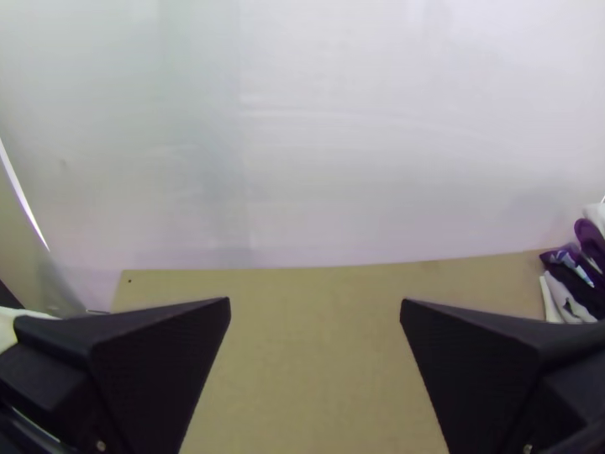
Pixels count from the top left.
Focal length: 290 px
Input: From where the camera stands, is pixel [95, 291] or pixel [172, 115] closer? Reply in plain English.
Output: Closer: pixel [172, 115]
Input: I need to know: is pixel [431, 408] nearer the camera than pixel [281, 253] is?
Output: yes
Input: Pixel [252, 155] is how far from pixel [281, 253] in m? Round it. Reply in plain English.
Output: approx 0.26 m
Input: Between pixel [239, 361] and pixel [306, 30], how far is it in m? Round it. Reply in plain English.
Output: It comes to 0.49 m.
